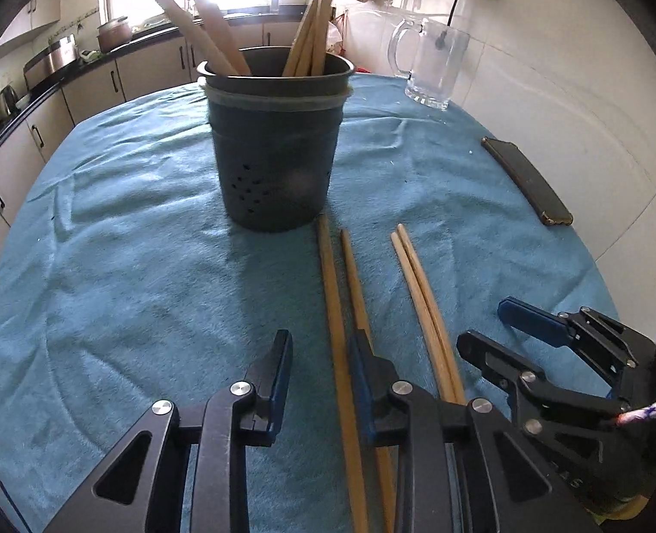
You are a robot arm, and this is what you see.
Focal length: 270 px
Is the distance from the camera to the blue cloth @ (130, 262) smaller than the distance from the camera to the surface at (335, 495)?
No.
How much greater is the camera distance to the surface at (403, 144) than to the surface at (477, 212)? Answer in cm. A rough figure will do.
4 centimetres.
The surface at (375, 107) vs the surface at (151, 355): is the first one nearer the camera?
No.
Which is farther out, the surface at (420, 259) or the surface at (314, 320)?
The surface at (420, 259).
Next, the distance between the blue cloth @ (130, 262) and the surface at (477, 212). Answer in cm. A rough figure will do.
28 centimetres.
